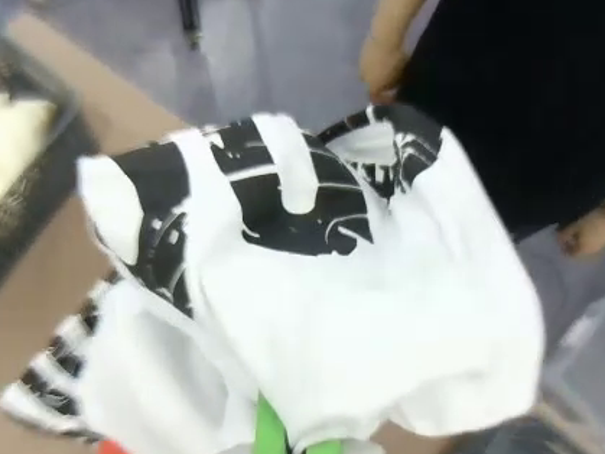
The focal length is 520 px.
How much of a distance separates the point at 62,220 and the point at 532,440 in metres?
0.60

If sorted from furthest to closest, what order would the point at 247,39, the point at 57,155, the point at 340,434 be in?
the point at 247,39 > the point at 57,155 > the point at 340,434

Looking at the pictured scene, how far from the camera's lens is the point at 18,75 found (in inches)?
24.11

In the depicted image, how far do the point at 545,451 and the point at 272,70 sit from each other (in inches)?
54.82

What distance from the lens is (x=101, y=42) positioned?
163.6 cm

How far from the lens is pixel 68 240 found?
58.4cm

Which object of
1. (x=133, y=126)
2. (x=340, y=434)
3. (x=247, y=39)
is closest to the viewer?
(x=340, y=434)

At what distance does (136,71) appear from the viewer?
5.279ft

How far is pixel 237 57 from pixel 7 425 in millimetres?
1359

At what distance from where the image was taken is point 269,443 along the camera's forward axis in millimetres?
117

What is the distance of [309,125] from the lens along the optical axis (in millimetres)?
1582

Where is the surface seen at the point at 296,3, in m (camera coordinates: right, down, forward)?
(-0.025, -0.768, 1.699)

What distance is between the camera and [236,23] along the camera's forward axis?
5.467 feet

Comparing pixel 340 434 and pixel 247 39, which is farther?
pixel 247 39

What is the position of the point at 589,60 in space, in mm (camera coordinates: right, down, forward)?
(268, -165, 430)

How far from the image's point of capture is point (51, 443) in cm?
52.2

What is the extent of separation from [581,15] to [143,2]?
1.62 m

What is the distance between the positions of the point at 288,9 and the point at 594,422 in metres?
1.68

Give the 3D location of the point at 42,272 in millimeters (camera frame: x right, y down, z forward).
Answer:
(-310, 48, 573)

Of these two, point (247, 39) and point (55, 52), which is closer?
point (55, 52)

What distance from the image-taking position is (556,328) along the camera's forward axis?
1485mm

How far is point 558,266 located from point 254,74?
44.74 inches

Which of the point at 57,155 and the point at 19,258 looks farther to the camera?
the point at 19,258
